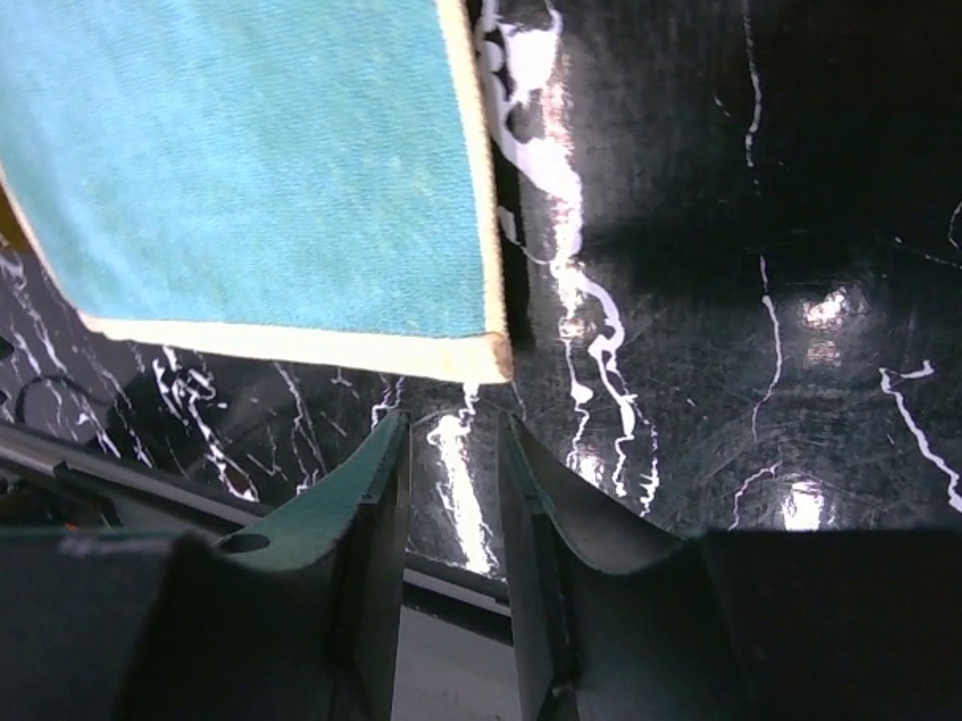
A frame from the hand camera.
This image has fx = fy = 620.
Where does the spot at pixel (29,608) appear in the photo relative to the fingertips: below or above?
Below.
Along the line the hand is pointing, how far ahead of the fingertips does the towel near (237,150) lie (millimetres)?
100 millimetres.
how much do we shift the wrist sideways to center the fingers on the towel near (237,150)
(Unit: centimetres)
Left: 7.2 centimetres.
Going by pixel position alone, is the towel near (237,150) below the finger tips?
No.
